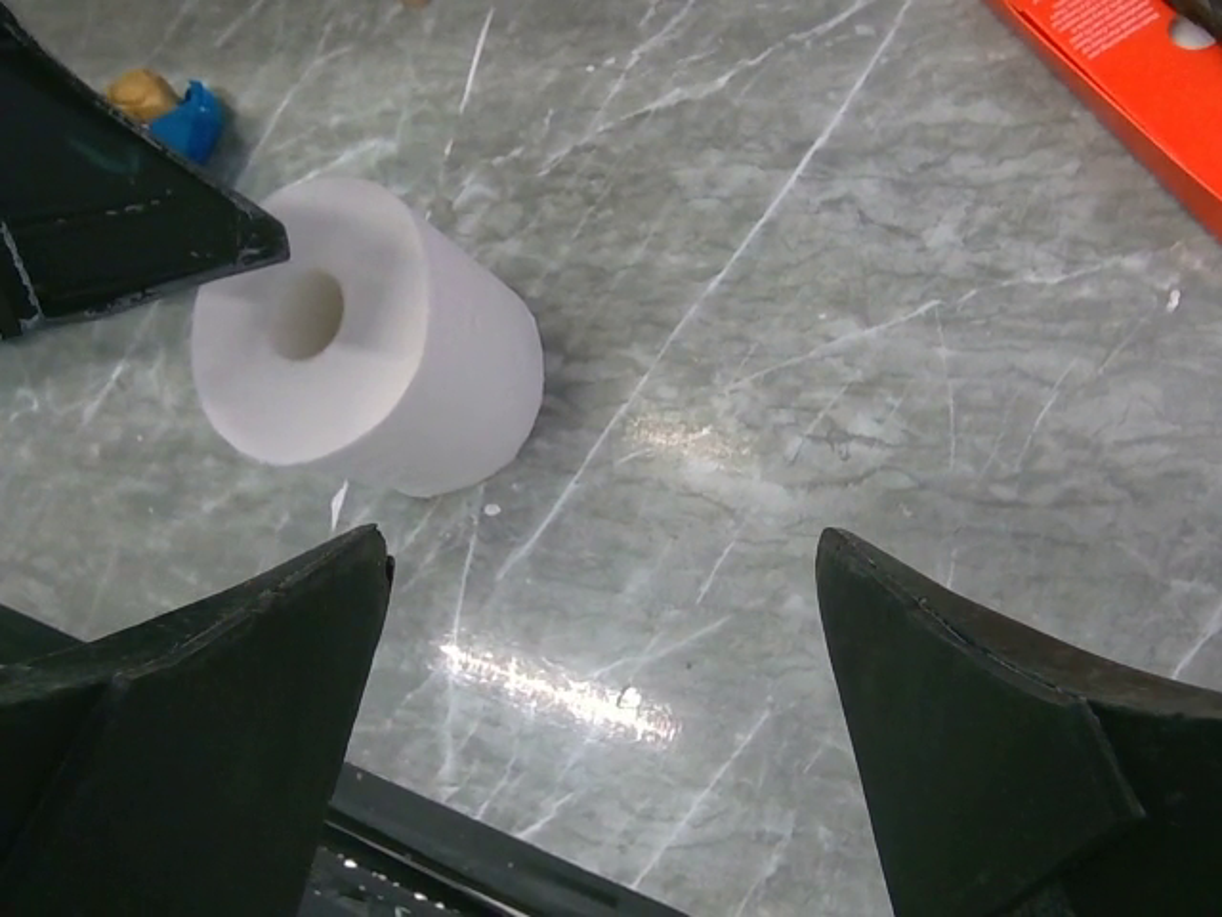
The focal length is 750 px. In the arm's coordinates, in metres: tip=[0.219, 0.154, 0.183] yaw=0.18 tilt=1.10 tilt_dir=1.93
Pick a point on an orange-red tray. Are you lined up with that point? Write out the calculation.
Orange-red tray: at (1129, 79)
Where the gripper would land if lowered straight down: (753, 578)
Error right in the image ≈ 0.153 m
Error up in the image ≈ 0.189 m
Image right, in the arm's axes = (cos(yaw), sin(yaw)) = (cos(0.18), sin(0.18)) = (0.984, 0.179)
Image up, in the arm's axes = (-sin(yaw), cos(yaw)) = (-0.179, 0.984)
Move = error right × image right + error up × image up = 0.153 × (0.984, 0.179) + 0.189 × (-0.179, 0.984) = (0.117, 0.213) m
Goal = tip + move = (0.219, 0.154) + (0.117, 0.213) = (0.336, 0.367) m
Length of the move = √(0.117² + 0.213²) = 0.243 m
Lined up (within 0.02 m)? 0.243 ≥ 0.02, so no
